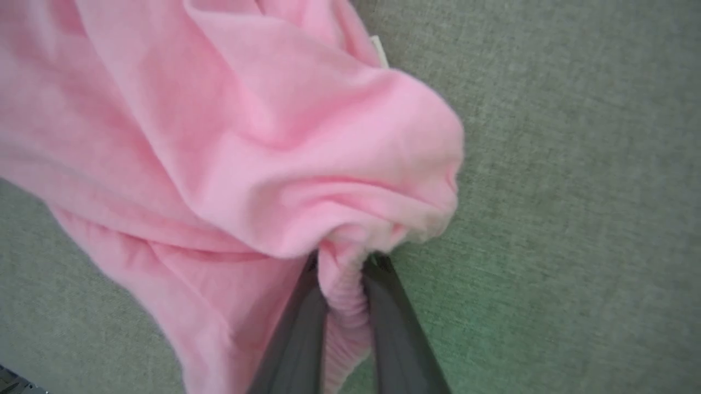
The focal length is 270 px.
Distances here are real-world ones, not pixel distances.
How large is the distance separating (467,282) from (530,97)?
0.070 metres

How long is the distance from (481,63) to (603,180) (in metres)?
0.060

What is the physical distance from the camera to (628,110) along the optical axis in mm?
91

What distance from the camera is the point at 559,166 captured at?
93mm

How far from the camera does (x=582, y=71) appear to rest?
0.301 ft

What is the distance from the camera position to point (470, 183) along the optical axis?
0.316ft

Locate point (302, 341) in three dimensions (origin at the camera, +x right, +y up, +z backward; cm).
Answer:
(-1.1, -2.8, -6.1)

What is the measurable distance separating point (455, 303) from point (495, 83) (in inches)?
3.19

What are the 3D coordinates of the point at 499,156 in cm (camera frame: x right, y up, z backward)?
(5.3, 2.1, -9.5)

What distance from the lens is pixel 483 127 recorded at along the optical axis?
0.095 metres

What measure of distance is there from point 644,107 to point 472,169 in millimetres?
66

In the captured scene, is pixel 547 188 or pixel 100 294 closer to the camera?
pixel 547 188

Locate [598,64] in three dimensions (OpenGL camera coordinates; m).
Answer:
(0.088, 0.054, -0.091)

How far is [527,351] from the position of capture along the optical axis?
0.099 m

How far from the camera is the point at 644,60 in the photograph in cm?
9.0

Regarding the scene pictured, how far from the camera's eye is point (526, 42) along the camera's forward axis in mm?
93

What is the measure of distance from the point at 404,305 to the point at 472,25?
3.88 inches

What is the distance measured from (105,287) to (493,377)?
169 mm

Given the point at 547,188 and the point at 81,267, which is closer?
the point at 547,188

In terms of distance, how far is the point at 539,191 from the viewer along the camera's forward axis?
0.094 metres

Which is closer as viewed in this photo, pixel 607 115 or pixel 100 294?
pixel 607 115
